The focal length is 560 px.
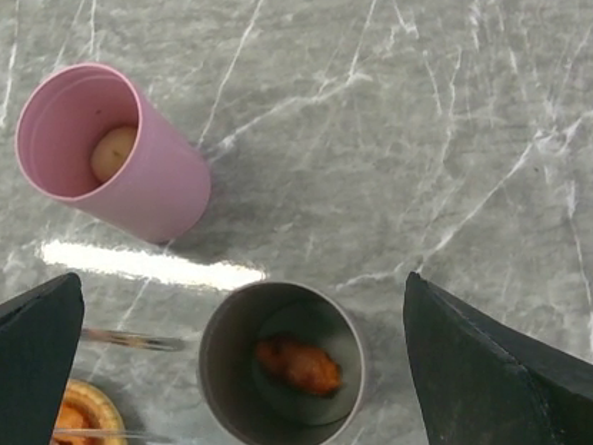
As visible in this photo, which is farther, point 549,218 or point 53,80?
point 549,218

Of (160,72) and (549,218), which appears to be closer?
(549,218)

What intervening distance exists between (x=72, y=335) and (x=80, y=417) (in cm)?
39.0

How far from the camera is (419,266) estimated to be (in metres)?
0.493

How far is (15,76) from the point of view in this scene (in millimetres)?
607

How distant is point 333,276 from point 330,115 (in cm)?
15.4

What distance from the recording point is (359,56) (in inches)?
21.48

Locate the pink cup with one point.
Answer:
[160, 191]

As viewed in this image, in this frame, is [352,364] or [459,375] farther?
[352,364]

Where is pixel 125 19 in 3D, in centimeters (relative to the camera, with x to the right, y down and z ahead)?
(-18.7, -22.2, 59.9)

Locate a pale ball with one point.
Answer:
[115,150]

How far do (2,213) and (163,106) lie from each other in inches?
8.07

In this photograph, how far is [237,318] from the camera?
0.409 m

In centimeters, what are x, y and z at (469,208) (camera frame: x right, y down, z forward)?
(14.9, -1.2, 49.8)

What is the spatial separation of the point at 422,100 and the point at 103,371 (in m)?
0.388

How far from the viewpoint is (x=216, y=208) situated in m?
0.534

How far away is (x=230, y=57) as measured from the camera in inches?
22.34

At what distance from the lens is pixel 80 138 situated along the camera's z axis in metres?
0.481

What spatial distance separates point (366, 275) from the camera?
1.634 feet
